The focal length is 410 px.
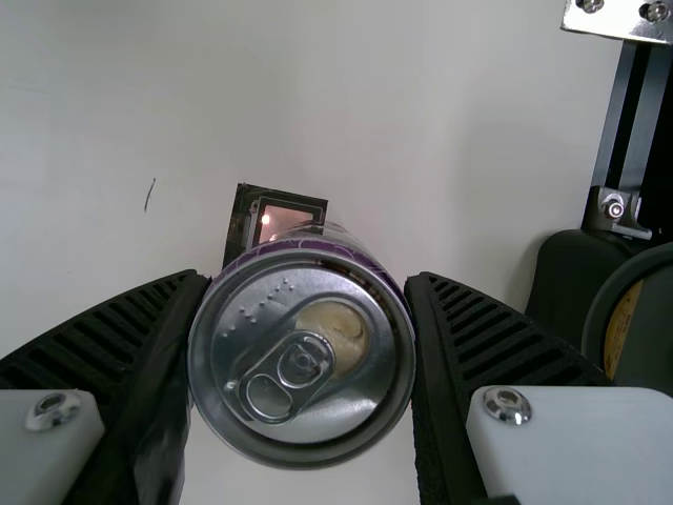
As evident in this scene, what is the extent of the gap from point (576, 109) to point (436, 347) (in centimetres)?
23.5

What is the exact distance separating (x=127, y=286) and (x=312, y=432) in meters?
0.21

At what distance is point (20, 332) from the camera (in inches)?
10.86

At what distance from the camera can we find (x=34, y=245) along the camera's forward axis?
10.65 inches

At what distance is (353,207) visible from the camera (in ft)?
0.87

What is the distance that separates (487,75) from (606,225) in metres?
0.12

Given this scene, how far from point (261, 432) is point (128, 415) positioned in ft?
0.13

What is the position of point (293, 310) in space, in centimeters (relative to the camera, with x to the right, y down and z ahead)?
(-1.1, 1.6, 10.3)

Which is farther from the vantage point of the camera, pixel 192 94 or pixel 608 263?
pixel 192 94

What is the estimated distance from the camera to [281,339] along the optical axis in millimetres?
101

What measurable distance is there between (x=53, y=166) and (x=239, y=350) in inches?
9.54

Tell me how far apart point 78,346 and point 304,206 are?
18.9 cm

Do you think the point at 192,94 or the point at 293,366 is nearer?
the point at 293,366

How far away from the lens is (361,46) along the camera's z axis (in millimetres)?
255

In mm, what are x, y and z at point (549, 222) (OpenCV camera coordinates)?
(137, -15, 262)

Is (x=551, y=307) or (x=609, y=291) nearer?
(x=609, y=291)

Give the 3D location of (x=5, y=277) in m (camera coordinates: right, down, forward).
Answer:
(-0.222, 0.021, 0.273)

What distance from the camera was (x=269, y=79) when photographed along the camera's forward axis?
0.846ft

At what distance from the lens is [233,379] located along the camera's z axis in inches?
4.00

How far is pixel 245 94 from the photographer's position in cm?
25.9

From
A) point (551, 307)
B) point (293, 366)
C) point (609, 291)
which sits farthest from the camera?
point (551, 307)

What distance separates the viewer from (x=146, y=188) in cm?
26.6

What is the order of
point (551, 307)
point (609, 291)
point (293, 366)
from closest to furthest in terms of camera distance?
1. point (293, 366)
2. point (609, 291)
3. point (551, 307)
